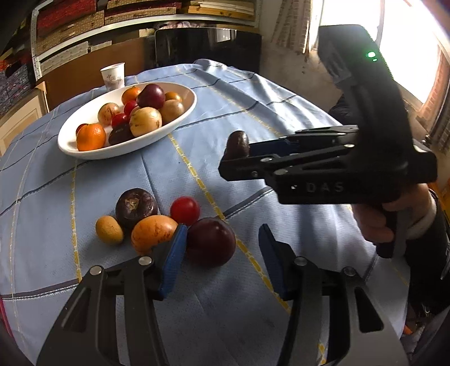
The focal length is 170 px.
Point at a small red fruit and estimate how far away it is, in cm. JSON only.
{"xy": [185, 209], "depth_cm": 14.3}
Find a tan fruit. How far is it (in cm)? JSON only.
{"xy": [108, 229], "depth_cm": 12.0}
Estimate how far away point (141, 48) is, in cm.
82.7
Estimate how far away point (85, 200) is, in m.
0.156
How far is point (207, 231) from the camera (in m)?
0.116
